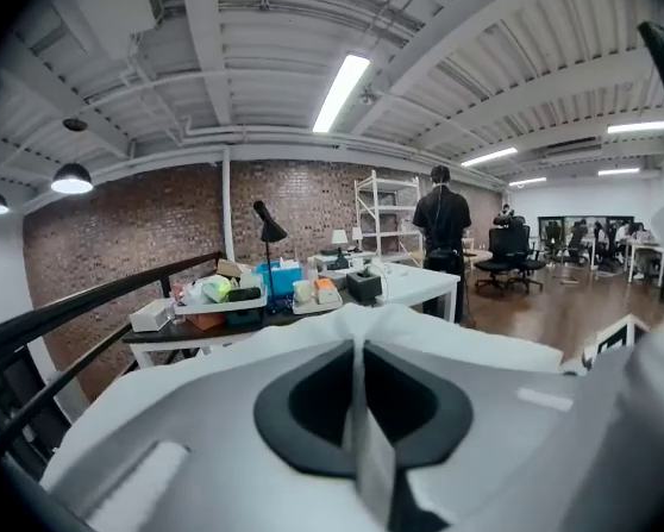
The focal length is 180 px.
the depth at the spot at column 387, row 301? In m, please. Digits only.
0.80
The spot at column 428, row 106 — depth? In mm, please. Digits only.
1915
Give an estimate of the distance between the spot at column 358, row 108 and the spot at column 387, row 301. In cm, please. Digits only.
267
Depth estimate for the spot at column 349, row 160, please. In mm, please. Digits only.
2924
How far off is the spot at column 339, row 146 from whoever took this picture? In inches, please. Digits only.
111
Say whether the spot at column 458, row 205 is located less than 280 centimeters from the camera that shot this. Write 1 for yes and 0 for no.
1
